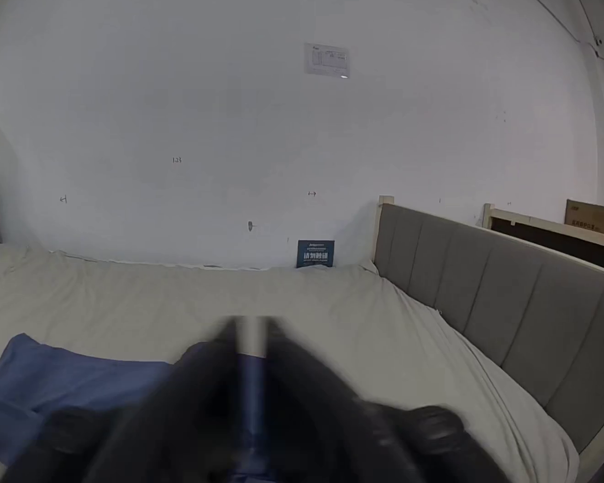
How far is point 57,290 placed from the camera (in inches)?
23.13

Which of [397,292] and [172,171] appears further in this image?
[172,171]

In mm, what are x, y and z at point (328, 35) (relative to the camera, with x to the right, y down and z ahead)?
(172, -960, 971)

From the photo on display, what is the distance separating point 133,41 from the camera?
0.77 meters

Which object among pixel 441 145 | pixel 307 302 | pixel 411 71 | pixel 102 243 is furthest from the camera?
pixel 441 145

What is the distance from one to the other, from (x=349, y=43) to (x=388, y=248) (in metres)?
0.98

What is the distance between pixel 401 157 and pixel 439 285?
0.73 metres

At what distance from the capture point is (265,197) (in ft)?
3.65

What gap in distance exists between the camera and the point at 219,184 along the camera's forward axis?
105.3 centimetres

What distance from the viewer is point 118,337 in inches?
19.58

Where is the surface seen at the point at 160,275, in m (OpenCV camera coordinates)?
(-0.533, 0.146, 0.890)

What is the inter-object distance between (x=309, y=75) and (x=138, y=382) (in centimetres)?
125.4

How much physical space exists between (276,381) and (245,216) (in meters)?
1.08

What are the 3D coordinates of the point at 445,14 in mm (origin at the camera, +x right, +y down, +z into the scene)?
(999, -1336, 1045)

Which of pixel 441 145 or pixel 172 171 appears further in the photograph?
pixel 441 145

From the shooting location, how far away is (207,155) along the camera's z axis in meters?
1.01

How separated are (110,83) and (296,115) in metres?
0.90

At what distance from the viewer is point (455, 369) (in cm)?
48.7

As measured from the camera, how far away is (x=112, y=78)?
800 mm

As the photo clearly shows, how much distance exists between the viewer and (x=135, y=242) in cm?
102.8

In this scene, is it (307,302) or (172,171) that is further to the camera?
(172,171)

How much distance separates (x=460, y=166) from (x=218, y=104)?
1.33 metres

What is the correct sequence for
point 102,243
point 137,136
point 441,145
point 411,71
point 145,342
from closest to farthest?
point 145,342
point 137,136
point 102,243
point 411,71
point 441,145
